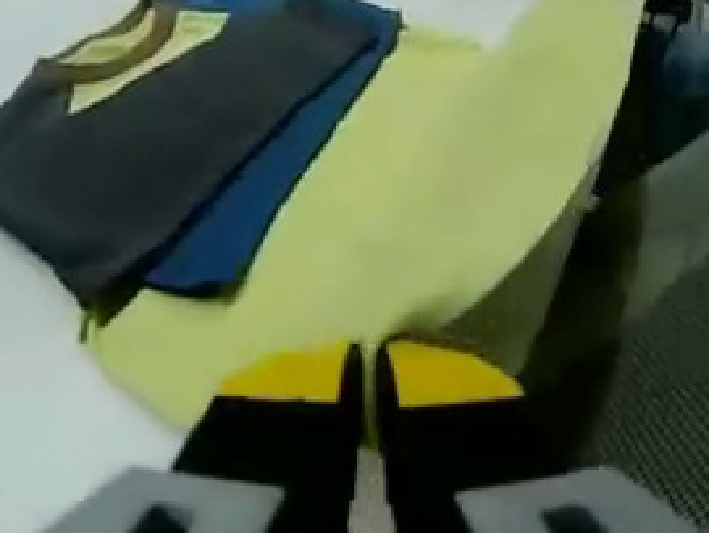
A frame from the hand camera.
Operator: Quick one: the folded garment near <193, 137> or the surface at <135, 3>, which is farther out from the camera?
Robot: the surface at <135, 3>
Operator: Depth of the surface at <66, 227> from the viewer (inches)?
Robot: 11.4in
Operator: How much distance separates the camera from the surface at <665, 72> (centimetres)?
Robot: 81.8cm
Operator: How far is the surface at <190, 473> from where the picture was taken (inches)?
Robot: 3.0in
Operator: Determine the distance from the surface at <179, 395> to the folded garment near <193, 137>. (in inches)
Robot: 6.7in
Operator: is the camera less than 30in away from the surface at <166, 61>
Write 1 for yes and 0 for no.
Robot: 1
